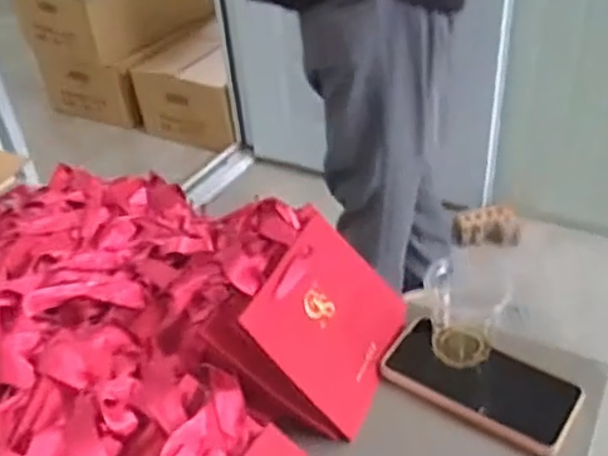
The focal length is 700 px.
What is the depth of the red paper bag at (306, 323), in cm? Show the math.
Opposite edges: (219, 309), (363, 424)
True span ≈ 15.7 cm
Apparent span = sqrt((363 - 219)^2 + (424 - 309)^2) = 184 px
Depth = focal length * true span / apparent span = 700 * 15.7 / 184 = 59.7 cm
